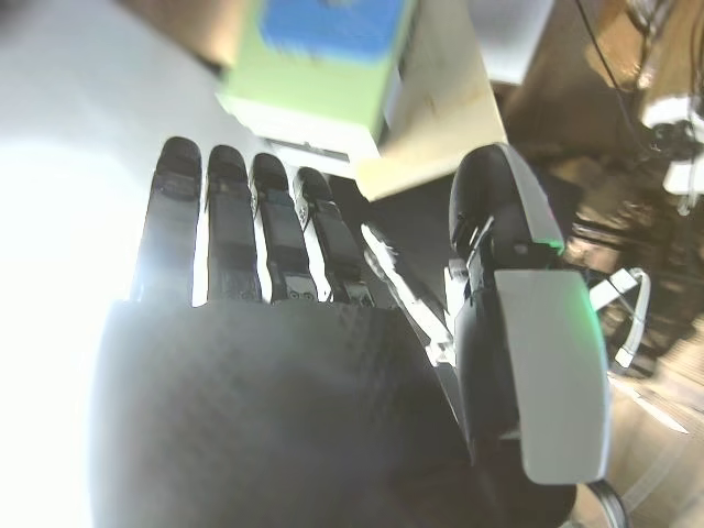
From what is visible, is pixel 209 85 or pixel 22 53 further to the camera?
pixel 209 85

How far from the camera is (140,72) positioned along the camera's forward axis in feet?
1.406

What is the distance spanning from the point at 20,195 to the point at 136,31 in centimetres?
22.5

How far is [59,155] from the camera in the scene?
37.8 cm

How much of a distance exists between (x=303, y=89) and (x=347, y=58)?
0.054 metres

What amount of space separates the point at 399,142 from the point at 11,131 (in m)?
0.393

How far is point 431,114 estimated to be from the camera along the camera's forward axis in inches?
16.45

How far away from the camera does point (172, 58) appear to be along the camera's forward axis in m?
0.459

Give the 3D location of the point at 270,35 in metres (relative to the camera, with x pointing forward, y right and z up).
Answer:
(0.381, -0.098, 0.268)

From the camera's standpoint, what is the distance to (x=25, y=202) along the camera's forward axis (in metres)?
0.363

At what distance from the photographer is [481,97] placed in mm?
398

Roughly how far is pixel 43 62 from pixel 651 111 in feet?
3.125

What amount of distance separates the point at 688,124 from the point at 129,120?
35.56 inches

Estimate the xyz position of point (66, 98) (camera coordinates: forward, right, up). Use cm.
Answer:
(36.5, -30.7, 19.8)

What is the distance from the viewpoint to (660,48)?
0.739 m

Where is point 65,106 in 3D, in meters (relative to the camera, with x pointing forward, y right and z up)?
(0.368, -0.309, 0.191)

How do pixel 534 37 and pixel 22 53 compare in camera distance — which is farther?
pixel 534 37

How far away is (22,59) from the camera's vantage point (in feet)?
1.056

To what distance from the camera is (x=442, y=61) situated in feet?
1.324

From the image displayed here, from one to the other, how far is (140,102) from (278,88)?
0.640 ft

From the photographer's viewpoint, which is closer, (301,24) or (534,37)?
(301,24)
